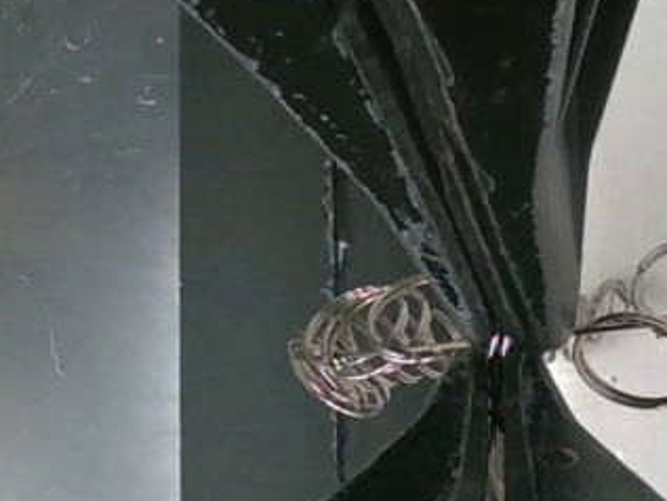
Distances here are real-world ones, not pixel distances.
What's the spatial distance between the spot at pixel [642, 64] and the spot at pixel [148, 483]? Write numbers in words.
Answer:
twenty-five centimetres
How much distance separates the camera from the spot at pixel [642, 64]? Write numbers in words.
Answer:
twenty-nine centimetres
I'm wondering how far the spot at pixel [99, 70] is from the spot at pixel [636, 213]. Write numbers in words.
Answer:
twenty-three centimetres
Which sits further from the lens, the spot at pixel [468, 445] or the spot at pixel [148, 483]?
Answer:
the spot at pixel [148, 483]
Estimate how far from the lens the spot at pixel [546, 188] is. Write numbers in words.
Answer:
eleven centimetres
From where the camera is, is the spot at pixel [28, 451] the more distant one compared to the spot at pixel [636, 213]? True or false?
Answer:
true
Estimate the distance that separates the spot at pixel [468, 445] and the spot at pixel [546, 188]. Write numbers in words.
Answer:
three centimetres
